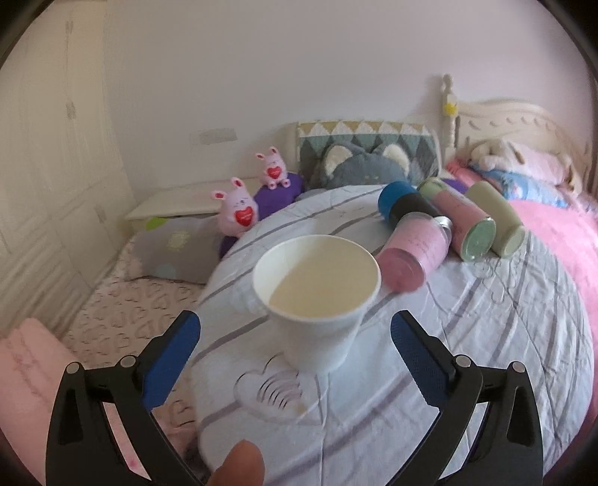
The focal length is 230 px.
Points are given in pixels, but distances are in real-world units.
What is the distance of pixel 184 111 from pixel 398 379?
1.57 m

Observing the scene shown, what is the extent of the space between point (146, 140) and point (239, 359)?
1724 millimetres

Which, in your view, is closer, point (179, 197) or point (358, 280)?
point (358, 280)

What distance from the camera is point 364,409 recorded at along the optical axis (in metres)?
0.13

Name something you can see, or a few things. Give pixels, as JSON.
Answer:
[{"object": "striped cloth", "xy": [492, 330]}, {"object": "white paper cup", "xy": [318, 295]}]

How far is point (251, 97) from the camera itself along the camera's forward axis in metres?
1.06

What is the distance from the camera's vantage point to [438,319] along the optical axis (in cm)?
18.0

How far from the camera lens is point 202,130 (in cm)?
120.9

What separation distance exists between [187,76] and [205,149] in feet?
1.68

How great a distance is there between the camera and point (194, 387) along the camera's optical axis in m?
0.16

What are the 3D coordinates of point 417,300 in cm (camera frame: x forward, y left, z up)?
(20.3, -12.3, -5.5)

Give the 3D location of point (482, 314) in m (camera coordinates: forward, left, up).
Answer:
(0.169, -0.192, -0.070)

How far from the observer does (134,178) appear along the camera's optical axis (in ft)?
4.81

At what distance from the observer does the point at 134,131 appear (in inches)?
48.56

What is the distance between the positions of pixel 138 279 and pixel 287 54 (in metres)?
1.37

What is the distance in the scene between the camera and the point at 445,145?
0.96 m

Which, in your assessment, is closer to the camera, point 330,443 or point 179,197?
point 330,443

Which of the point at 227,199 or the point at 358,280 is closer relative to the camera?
the point at 358,280
